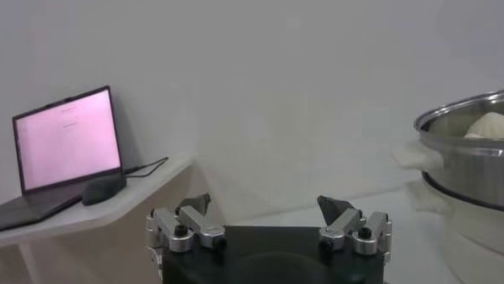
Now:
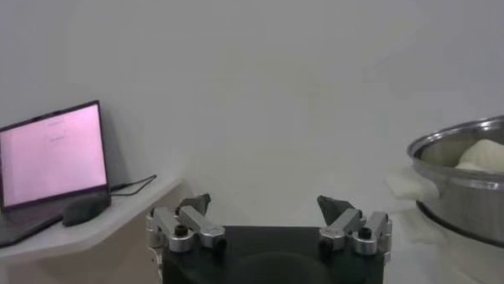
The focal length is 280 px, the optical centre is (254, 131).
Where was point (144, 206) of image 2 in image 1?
[157, 186]
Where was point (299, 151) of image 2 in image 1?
[307, 130]
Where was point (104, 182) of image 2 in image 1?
[118, 165]
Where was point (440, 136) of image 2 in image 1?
[446, 110]
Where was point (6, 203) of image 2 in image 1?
[27, 187]
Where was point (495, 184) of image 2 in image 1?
[500, 151]
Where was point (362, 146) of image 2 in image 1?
[370, 124]
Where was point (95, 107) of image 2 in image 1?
[106, 92]
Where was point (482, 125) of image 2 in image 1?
[489, 99]
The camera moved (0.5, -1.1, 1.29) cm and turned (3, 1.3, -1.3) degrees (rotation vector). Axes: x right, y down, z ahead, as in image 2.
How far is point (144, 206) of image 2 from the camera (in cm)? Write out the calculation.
In image 1: (157, 186)
Lens distortion: small
Without the rotation = (157, 186) rotated by (-3, -1.3, 1.3) degrees = (147, 200)
Shift in y = 200 − 206 = -6 px, too small to triangulate
Depth ≈ 56.8 cm
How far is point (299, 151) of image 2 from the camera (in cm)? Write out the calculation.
In image 1: (307, 130)
Lens distortion: small
Without the rotation = (307, 130) rotated by (-3, -1.3, 1.3) degrees = (300, 146)
Shift in y = 146 − 151 = -5 px, too small to triangulate
Depth ≈ 68.9 cm
